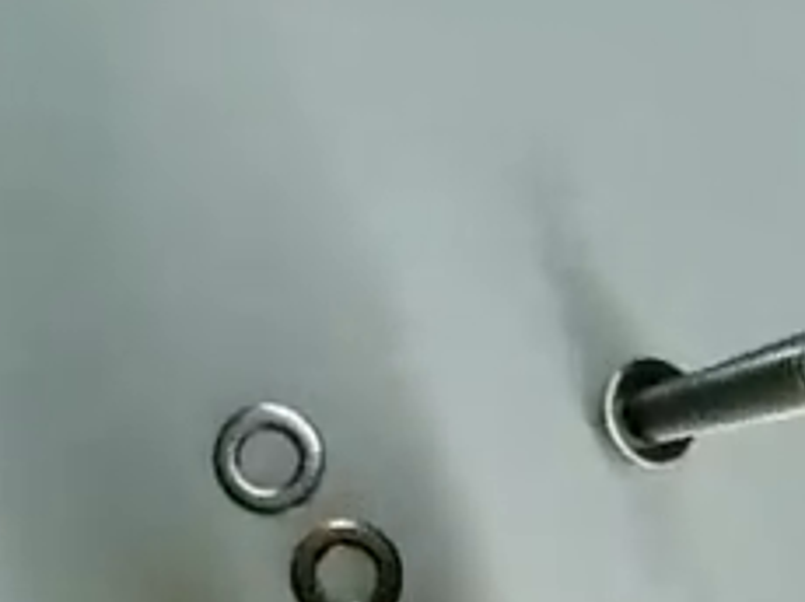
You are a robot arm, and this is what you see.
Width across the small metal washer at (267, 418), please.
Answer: About 0.8 in across.
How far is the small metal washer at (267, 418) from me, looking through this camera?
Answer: It's roughly 5.2 in from the lens.
